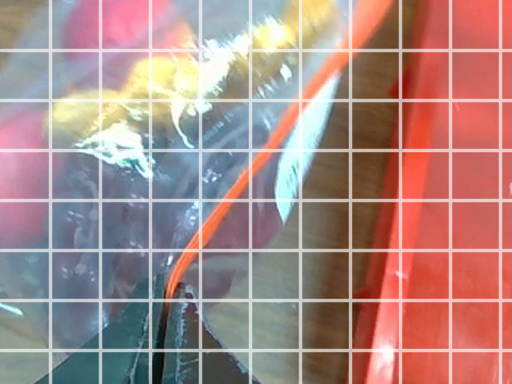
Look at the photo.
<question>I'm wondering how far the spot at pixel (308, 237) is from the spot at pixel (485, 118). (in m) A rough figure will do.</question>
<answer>0.16 meters</answer>
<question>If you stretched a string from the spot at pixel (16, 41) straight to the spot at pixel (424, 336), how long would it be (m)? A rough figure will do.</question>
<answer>0.33 meters</answer>
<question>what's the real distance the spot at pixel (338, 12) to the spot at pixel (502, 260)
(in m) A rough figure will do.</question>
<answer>0.23 meters</answer>
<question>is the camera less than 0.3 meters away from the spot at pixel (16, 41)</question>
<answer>nope</answer>
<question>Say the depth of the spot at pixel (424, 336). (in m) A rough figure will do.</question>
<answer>0.36 meters</answer>
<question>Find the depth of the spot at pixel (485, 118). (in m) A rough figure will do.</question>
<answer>0.42 meters</answer>
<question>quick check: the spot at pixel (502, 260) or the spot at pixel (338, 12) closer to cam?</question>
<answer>the spot at pixel (338, 12)</answer>
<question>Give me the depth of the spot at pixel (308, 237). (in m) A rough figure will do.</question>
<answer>0.37 meters</answer>
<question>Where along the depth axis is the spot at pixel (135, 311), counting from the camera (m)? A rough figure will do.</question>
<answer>0.12 meters</answer>
